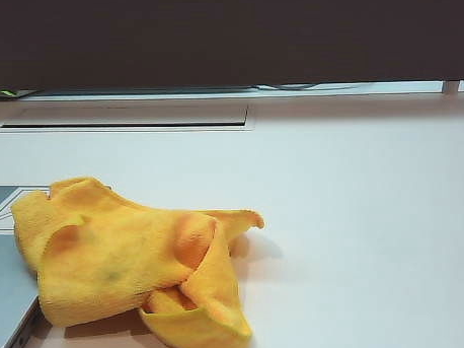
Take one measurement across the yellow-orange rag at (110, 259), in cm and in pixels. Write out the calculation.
True size ≈ 16.6 cm
Opposite edges: (16, 240), (237, 286)
Apparent size = √((237 − 16)² + (286 − 240)²) = 226 px
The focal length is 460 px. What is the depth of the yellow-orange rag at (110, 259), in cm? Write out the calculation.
Distance from the camera = focal length × true size ÷ apparent size = 460 × 16.6 ÷ 226 = 33.8 cm
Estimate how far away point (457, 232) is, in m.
0.40
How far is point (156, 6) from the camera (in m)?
0.70
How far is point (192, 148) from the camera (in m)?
0.59
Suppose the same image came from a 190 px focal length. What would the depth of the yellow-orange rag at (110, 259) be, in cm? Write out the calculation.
Distance from the camera = focal length × true size ÷ apparent size = 190 × 16.6 ÷ 226 = 14.0 cm
